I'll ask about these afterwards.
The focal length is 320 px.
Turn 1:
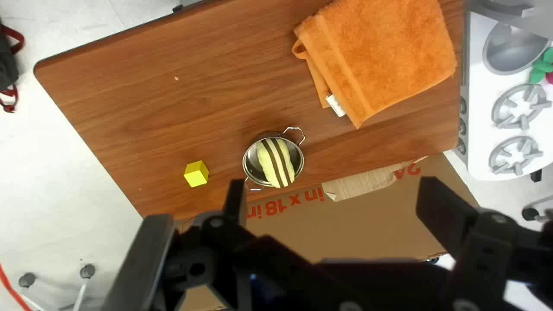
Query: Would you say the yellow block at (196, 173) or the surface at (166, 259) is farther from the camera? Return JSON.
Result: {"result": "yellow block at (196, 173)"}
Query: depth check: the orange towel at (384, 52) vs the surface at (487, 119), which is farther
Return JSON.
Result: {"result": "surface at (487, 119)"}
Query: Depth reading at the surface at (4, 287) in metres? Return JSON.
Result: {"result_m": 1.795}
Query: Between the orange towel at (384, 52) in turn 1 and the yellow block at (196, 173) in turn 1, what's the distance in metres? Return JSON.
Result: {"result_m": 0.343}
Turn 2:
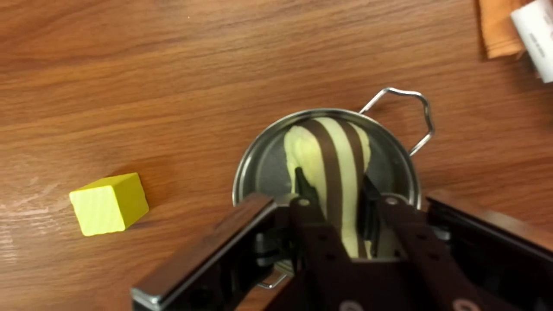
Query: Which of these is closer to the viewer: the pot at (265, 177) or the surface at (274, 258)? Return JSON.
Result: {"result": "surface at (274, 258)"}
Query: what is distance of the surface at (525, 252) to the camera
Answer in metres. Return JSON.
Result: {"result_m": 0.096}
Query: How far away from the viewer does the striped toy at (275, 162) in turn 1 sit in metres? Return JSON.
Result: {"result_m": 0.486}
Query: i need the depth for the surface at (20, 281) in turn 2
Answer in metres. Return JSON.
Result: {"result_m": 0.257}
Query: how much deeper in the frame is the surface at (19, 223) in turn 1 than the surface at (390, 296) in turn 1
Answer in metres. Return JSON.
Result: {"result_m": 1.461}
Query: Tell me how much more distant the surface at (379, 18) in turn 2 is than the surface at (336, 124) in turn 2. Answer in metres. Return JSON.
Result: {"result_m": 0.031}
